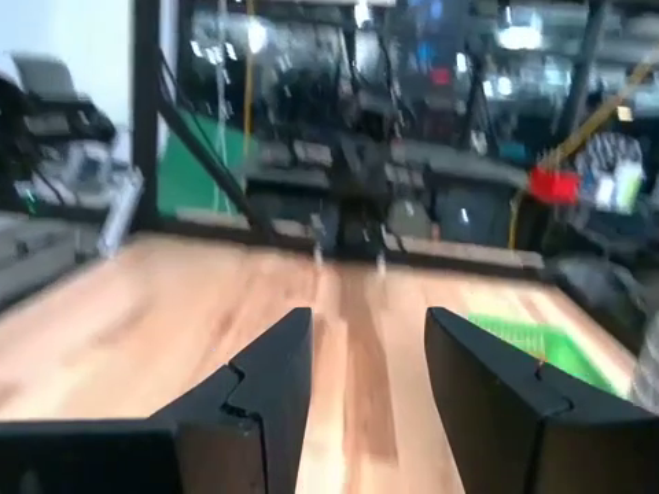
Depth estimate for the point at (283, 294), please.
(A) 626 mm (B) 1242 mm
(A)
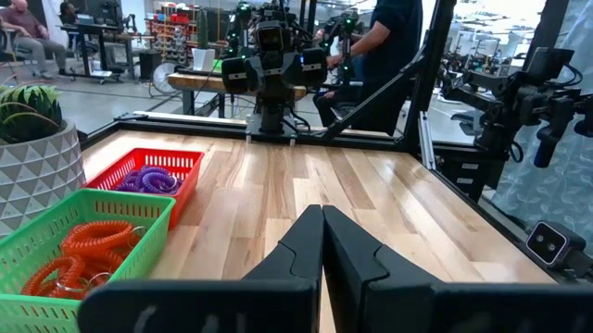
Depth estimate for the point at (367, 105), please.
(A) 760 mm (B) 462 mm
(A)
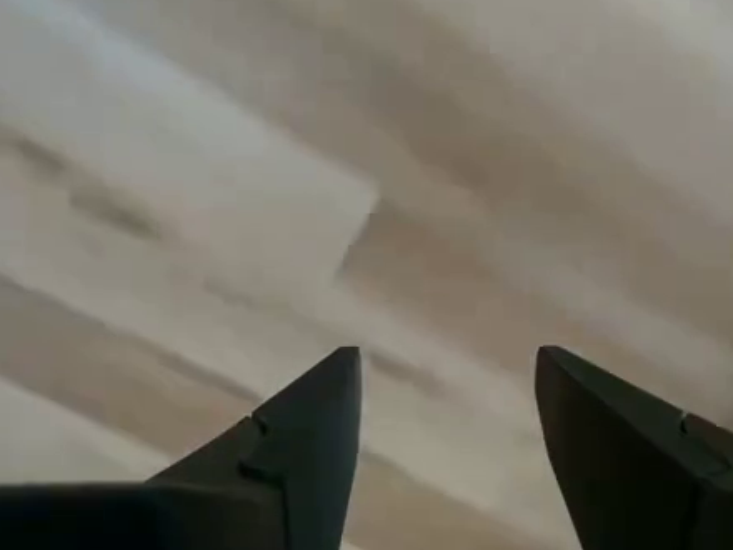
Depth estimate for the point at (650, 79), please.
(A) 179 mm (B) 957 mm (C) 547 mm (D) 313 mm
(A)
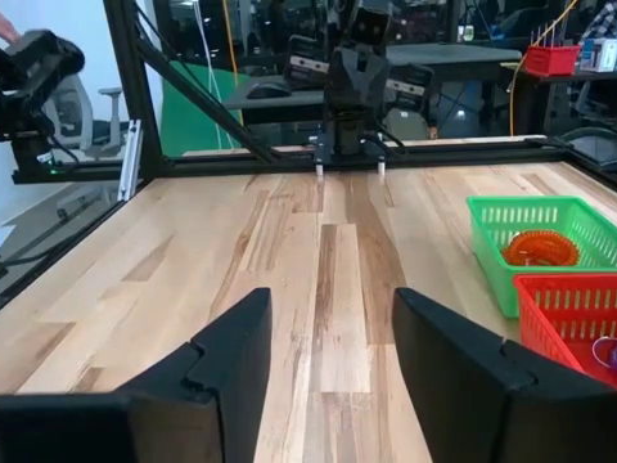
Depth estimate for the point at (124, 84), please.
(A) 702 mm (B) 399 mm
(A)
